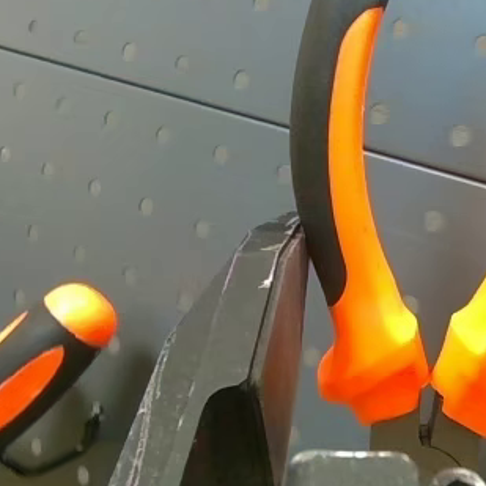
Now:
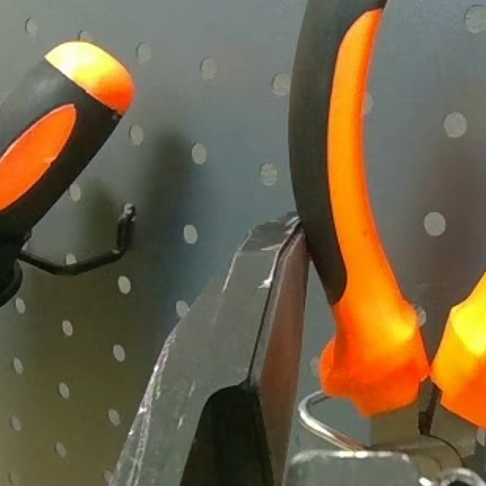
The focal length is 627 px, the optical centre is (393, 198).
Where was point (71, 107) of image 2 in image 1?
[60, 349]
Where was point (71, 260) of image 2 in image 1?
[37, 454]
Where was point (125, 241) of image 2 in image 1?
[89, 439]
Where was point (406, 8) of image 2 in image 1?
hidden
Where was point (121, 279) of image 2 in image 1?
[81, 469]
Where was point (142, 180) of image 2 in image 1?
[113, 385]
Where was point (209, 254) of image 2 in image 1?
hidden
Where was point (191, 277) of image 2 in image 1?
hidden
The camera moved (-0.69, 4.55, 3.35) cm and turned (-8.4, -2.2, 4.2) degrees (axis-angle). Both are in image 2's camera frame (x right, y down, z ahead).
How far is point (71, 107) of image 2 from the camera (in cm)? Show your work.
Same point in image 1: (60, 349)
Lens distortion: small
With the camera's turn undone = (60, 349) rotated by (8.4, 2.2, -4.2) degrees = (106, 274)
Shift in y = 274 − 107 = 167 px
Pixels from centre = 274 − 198 = 76 px
Depth = (focal length × move down − pixels from centre × move ahead) ÷ shift = (627 × 4.55 − 76 × 3.35) ÷ 167 = (2852.85 − 254.6) ÷ 167 = 2598.25 ÷ 167 = 15.6 cm
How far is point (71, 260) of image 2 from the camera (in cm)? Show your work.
Same point in image 1: (37, 454)
Lens distortion: small
With the camera's turn undone = (37, 454) rotated by (8.4, 2.2, -4.2) degrees = (99, 371)
Shift in y = 371 − 260 = 111 px
Pixels from centre = 371 − 198 = 173 px
Depth = (focal length × move down − pixels from centre × move ahead) ÷ shift = (627 × 4.55 − 173 × 3.35) ÷ 111 = (2852.85 − 579.55) ÷ 111 = 2273.3 ÷ 111 = 20.5 cm
